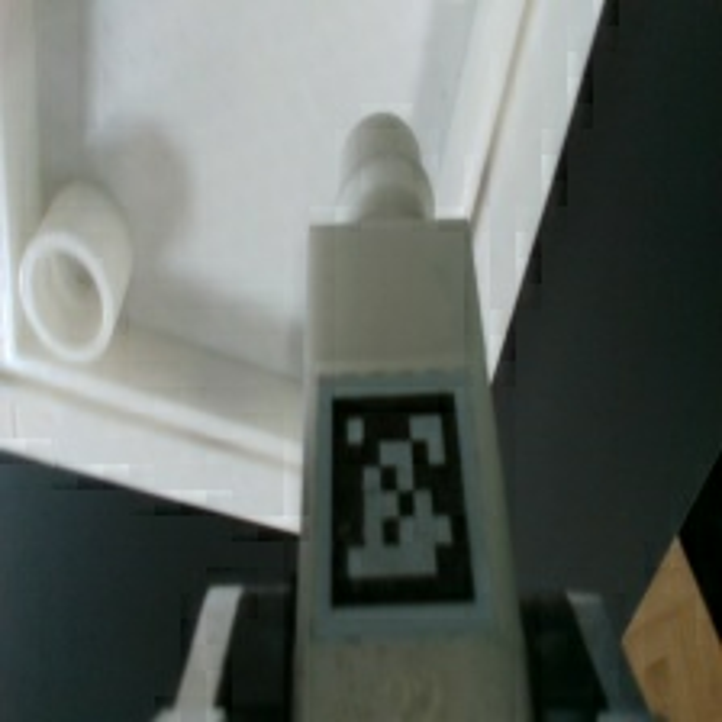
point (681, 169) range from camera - 21.6 cm
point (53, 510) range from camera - 26.0 cm
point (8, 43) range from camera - 17.3 cm
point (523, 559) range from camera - 29.2 cm
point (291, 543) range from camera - 27.7 cm
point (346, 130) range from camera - 20.2 cm
